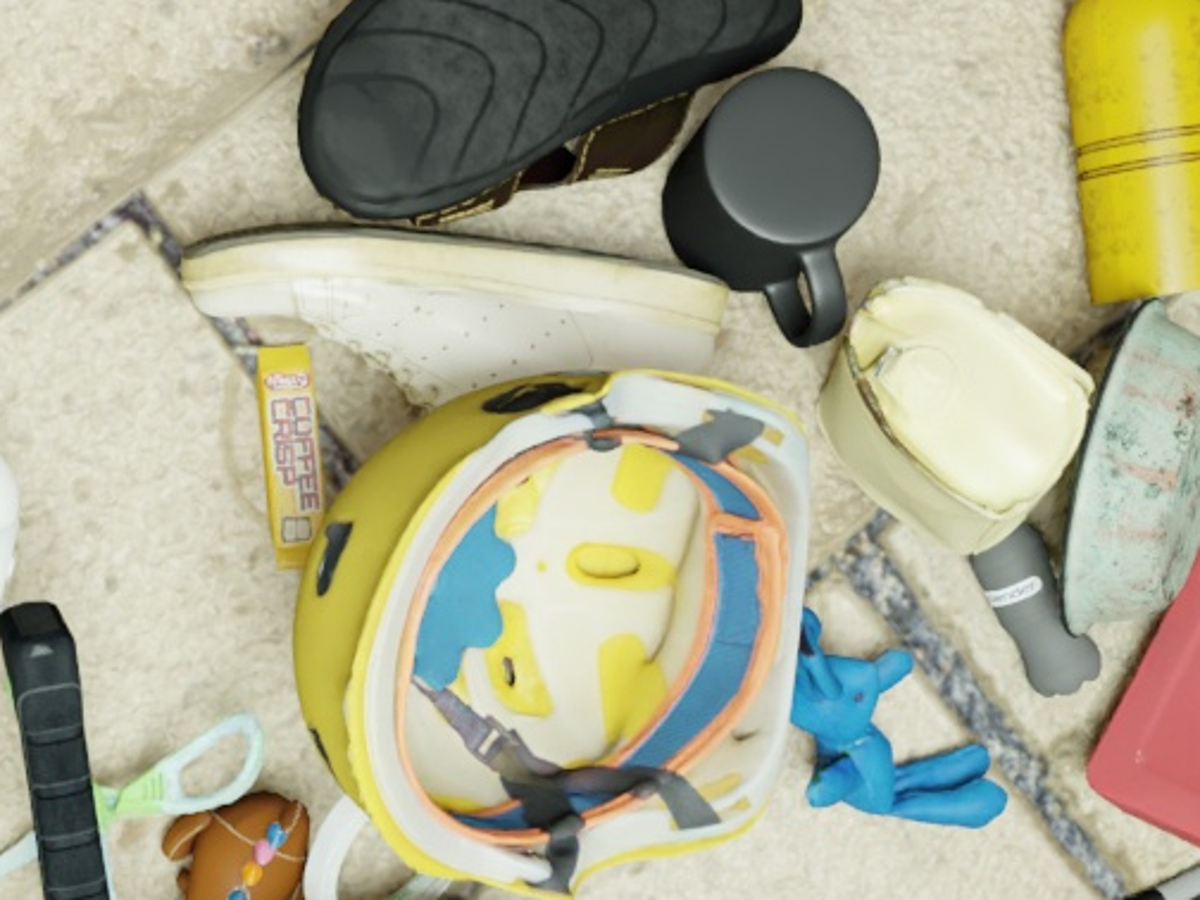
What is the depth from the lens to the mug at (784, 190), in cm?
96.1
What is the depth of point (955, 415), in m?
0.92
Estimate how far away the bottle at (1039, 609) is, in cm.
103.3
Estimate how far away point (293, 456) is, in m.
0.95
